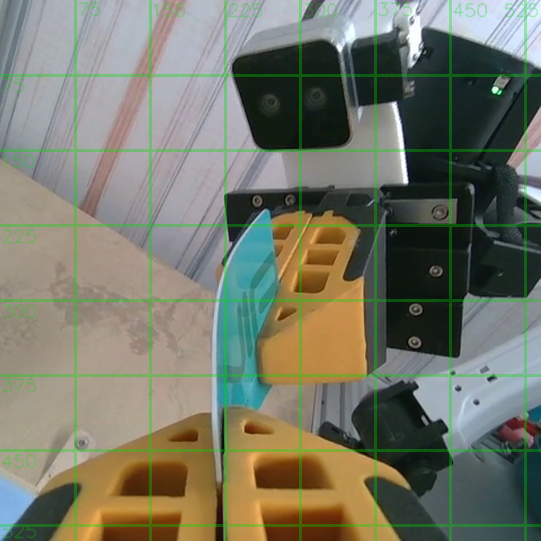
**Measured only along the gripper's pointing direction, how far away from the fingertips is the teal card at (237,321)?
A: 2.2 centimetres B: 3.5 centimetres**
A

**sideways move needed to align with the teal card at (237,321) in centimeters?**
0.5 centimetres right

